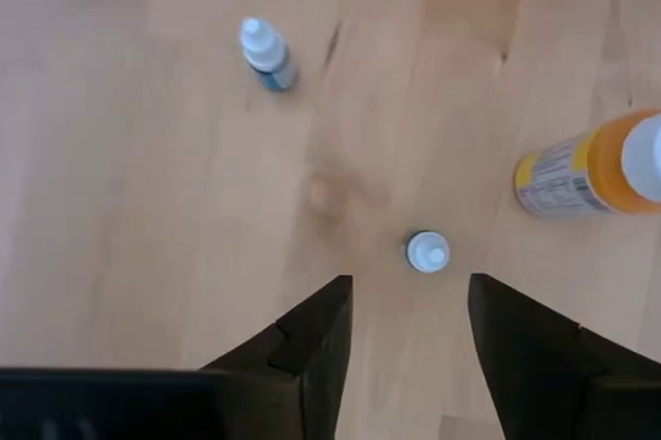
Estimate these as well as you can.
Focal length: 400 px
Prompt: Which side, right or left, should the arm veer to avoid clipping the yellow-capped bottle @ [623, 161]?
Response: Left.

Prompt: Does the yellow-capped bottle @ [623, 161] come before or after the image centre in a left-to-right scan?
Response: After.

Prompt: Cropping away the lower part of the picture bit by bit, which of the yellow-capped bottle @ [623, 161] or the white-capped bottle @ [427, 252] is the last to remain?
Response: The yellow-capped bottle.

